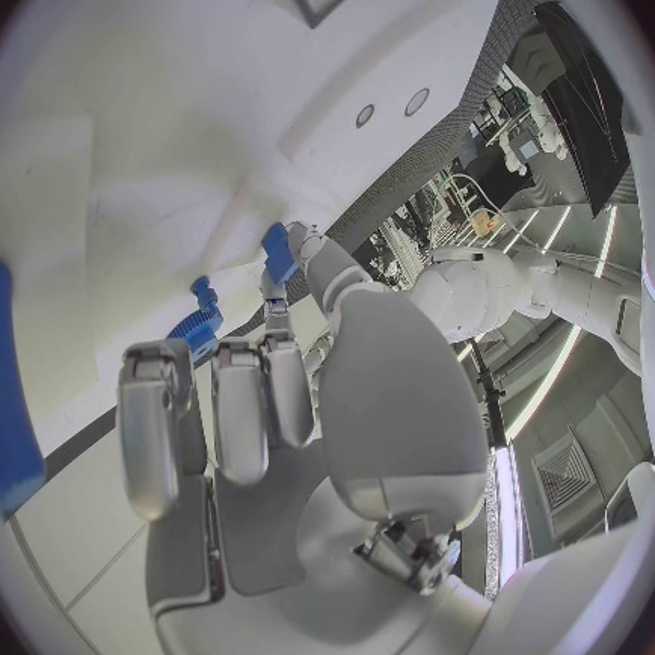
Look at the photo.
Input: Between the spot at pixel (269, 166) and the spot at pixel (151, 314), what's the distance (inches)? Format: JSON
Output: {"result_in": 4.0}
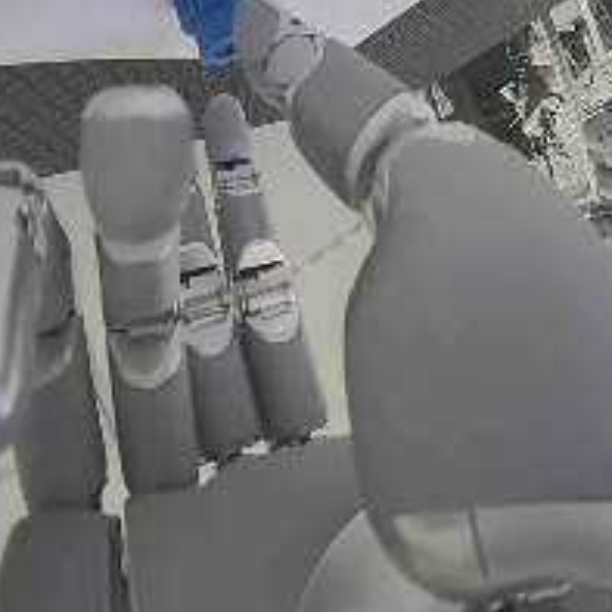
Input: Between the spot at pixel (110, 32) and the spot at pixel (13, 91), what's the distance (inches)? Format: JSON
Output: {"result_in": 1.7}
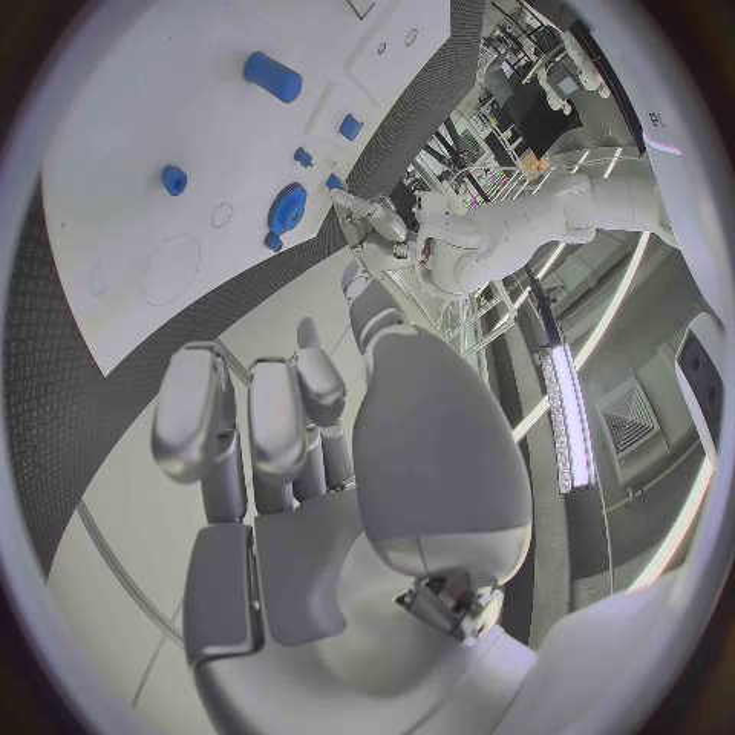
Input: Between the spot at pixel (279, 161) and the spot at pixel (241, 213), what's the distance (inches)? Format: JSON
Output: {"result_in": 2.4}
